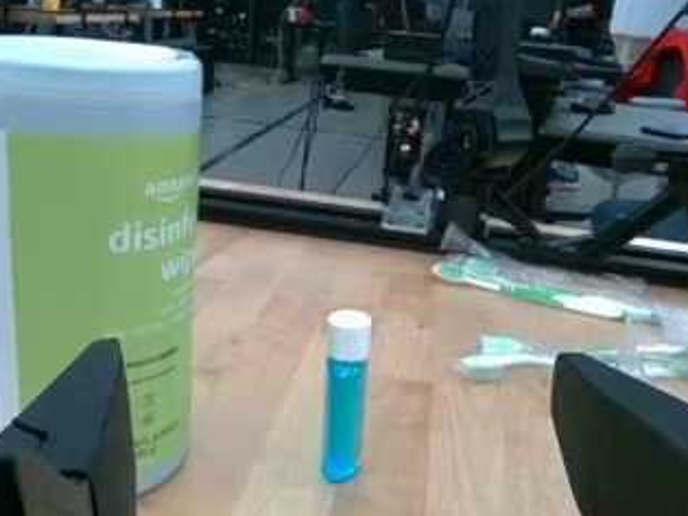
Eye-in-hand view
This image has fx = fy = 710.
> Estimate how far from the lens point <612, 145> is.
roughly 50.3 inches
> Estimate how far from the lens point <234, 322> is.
roughly 21.8 inches
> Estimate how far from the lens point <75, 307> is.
roughly 12.0 inches
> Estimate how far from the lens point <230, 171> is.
roughly 155.0 inches
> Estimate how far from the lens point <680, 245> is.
roughly 31.8 inches
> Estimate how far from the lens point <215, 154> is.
roughly 169.7 inches
